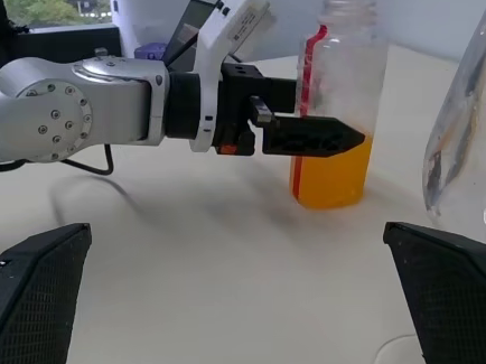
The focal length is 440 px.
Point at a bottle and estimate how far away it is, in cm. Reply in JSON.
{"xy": [342, 59], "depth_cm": 29.7}
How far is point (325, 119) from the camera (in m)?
0.308
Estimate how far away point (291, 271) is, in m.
0.294
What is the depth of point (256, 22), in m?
0.263
